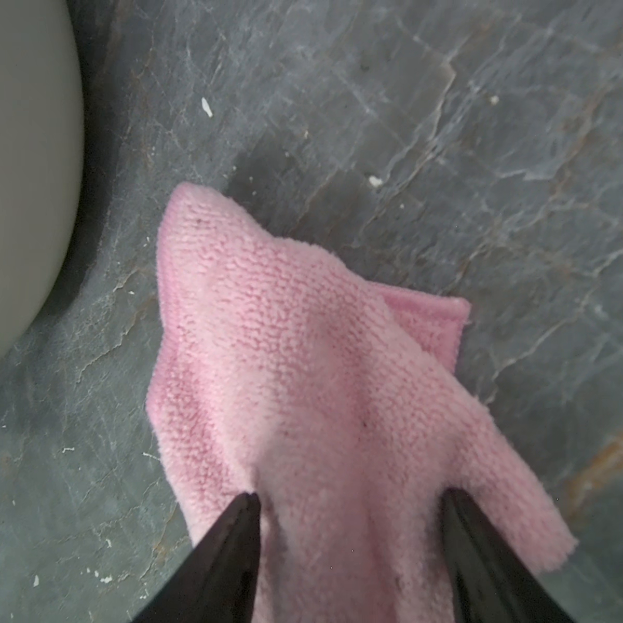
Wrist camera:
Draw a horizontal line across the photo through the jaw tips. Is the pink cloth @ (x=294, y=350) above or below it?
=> above
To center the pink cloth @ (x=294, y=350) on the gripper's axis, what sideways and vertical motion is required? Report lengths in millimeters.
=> left: 17, then up: 36
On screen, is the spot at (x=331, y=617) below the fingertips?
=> yes
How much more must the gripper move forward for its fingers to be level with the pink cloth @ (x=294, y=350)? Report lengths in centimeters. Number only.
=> 1.9
